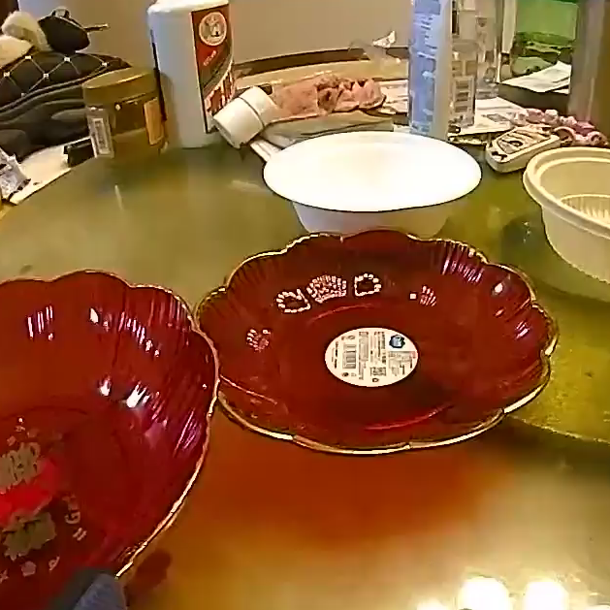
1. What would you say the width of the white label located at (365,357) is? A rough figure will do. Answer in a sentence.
The true width of the white label located at (365,357) is 4 cm.
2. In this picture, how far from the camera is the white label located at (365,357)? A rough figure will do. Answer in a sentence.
In this image, the depth of the white label located at (365,357) is roughly 28 cm.
